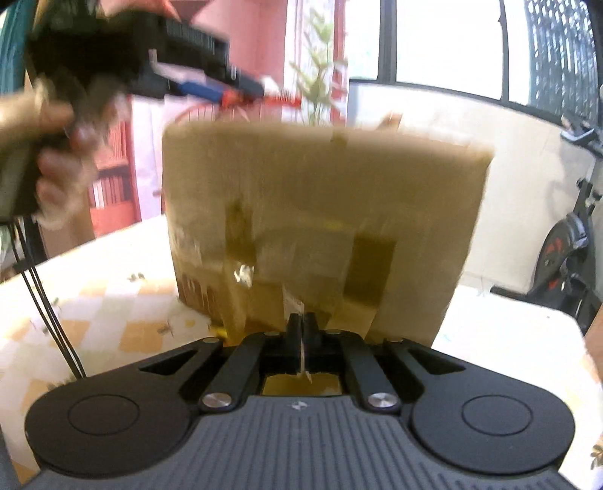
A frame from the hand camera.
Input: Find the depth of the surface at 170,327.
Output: 11.6 inches
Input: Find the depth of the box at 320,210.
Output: 7.5 inches
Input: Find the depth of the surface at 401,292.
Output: 7.2 inches
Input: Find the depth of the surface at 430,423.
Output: 1.8 inches
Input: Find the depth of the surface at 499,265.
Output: 53.0 inches
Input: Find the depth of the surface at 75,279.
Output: 13.8 inches
